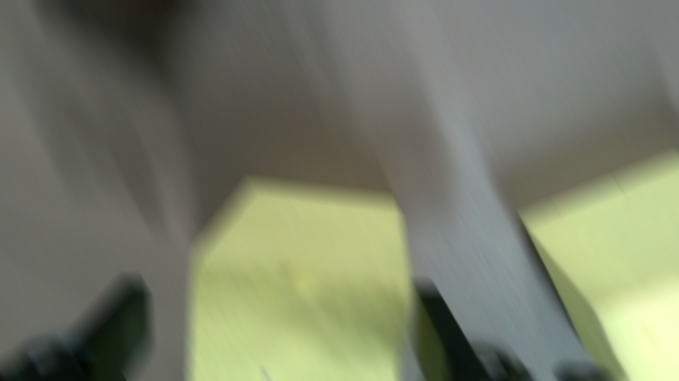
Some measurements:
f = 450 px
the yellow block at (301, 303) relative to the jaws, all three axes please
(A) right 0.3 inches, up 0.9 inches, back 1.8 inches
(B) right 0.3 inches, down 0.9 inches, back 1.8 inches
(A) right 0.3 inches, up 0.9 inches, back 1.8 inches
